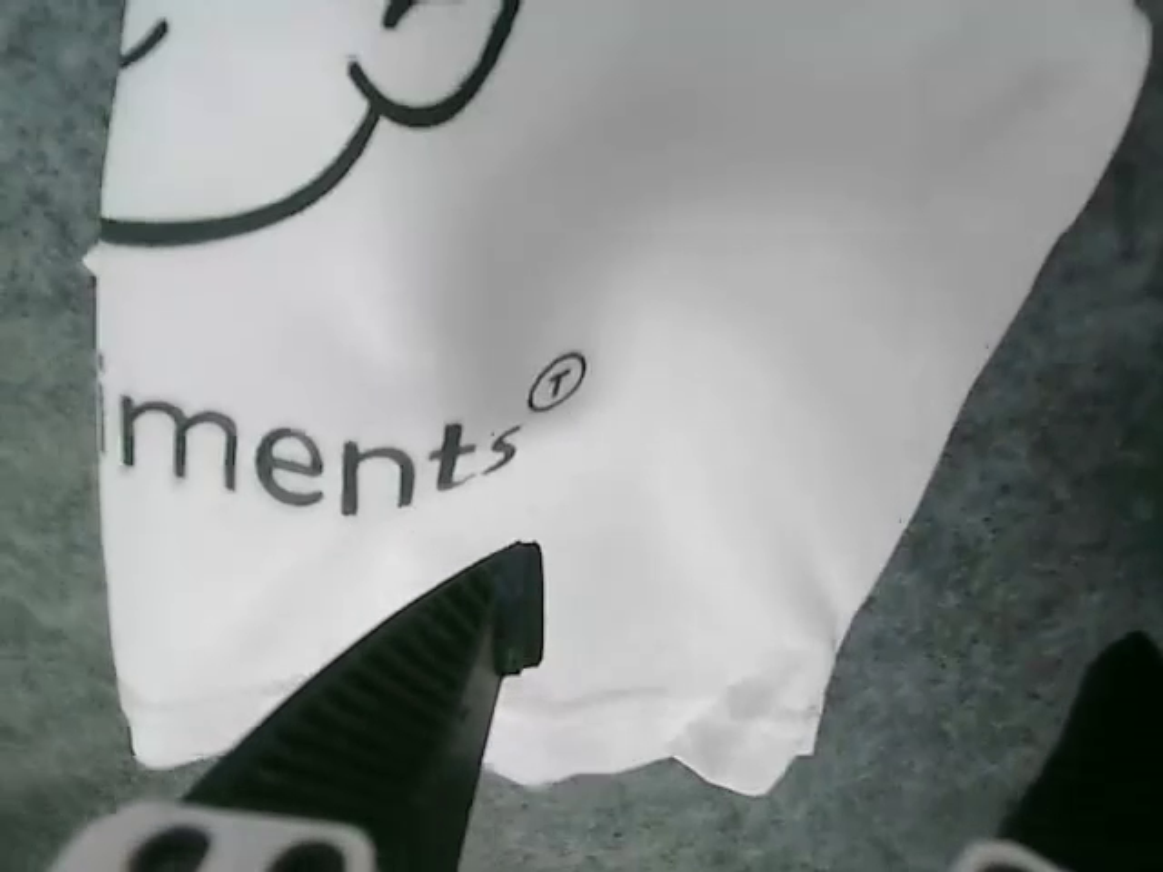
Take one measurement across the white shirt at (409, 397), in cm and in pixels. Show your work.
Physical span ≈ 17.2 cm
Edge pixels: (99, 397), (965, 397)
Span in the image = 965 - 99 = 866 px
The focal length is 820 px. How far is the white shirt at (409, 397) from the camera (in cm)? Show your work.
Distance from the camera = focal length * physical span / span in the image = 820 * 17.2 / 866 = 16.3 cm
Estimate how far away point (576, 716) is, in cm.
20.1
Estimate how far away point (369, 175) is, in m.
0.15
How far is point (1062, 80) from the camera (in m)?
0.14
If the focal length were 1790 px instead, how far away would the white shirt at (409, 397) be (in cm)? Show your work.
Distance from the camera = focal length * physical span / span in the image = 1790 * 17.2 / 866 = 35.6 cm
